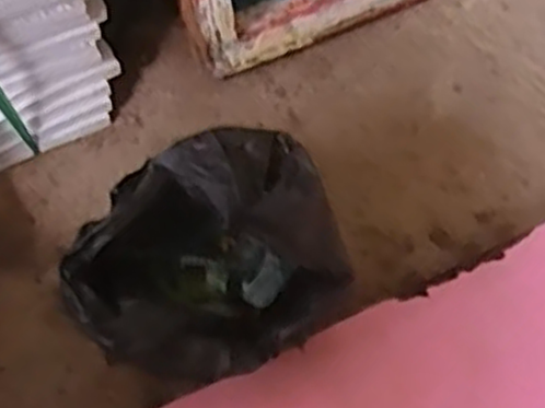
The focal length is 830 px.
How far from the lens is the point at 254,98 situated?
740 millimetres

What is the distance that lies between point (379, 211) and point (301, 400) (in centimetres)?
17.8

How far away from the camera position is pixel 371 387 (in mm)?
600

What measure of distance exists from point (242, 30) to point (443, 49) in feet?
0.64

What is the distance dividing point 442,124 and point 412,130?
1.15 inches

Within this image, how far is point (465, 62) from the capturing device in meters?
0.76

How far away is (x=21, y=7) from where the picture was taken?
0.59 metres

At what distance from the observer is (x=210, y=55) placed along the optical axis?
717 millimetres

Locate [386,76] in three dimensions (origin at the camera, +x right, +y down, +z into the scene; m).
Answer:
(0.105, -0.118, 0.755)

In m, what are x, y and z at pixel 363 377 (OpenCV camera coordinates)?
(0.066, 0.124, 0.602)

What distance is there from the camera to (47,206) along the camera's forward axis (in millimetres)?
677

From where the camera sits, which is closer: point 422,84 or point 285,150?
point 285,150

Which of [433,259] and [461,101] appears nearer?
[433,259]

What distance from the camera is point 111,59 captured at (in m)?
0.69

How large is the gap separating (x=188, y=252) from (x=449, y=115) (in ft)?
0.91

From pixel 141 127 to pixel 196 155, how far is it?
0.659 feet

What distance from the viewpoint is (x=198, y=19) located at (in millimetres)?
678

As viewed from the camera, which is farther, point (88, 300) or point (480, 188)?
point (480, 188)

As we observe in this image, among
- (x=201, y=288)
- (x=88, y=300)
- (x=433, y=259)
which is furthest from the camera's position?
(x=433, y=259)

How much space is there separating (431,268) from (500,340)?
0.08 metres

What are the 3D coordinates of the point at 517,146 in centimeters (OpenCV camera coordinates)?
(21.5, -5.1, 72.2)

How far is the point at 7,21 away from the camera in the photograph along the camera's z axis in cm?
59.5

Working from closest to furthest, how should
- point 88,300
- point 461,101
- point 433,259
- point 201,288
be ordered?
1. point 88,300
2. point 201,288
3. point 433,259
4. point 461,101
